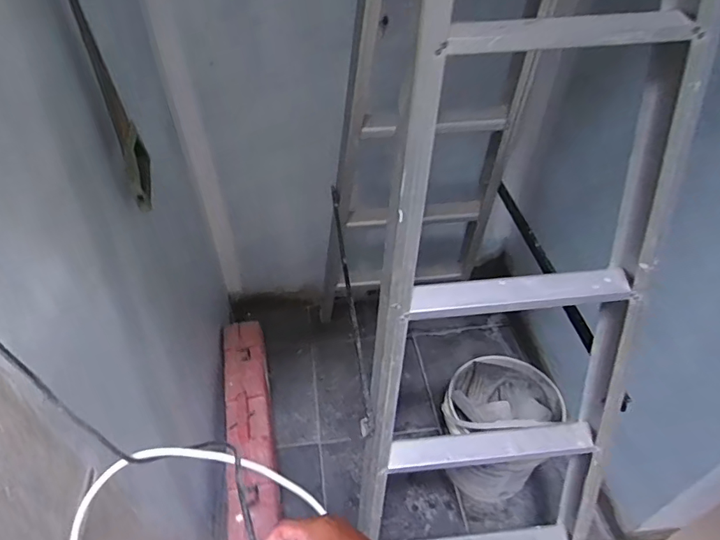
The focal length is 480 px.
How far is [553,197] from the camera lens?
4.738 feet

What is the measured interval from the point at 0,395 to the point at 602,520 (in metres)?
1.47

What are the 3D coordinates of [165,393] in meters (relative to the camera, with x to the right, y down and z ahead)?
(-0.401, 0.253, 0.969)

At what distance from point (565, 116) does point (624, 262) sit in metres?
0.54

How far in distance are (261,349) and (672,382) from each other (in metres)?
1.11

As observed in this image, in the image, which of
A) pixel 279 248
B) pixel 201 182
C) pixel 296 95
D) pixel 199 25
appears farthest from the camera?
pixel 279 248

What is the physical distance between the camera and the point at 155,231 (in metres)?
1.01

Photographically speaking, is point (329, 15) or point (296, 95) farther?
point (296, 95)

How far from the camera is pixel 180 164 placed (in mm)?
1311

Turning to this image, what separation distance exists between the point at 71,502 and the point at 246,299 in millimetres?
1237

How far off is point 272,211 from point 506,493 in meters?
1.09

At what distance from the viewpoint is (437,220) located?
1539mm

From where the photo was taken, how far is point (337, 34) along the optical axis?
1.21 metres

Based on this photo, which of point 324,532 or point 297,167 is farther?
point 297,167

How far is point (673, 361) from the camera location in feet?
3.54

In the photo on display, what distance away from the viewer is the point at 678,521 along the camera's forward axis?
1.25 m

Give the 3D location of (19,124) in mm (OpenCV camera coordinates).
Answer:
(-405, -173, 551)

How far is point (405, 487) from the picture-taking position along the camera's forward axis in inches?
55.02

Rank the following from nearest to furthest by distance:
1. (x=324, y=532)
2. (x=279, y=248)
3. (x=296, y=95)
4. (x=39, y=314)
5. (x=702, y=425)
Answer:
(x=324, y=532) < (x=39, y=314) < (x=702, y=425) < (x=296, y=95) < (x=279, y=248)

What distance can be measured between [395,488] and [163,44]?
1376 millimetres

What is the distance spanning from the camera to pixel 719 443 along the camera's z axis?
3.642ft

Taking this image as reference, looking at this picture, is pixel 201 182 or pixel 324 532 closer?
pixel 324 532

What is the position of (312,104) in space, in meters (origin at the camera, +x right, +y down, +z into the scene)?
(-0.138, -0.470, 1.365)
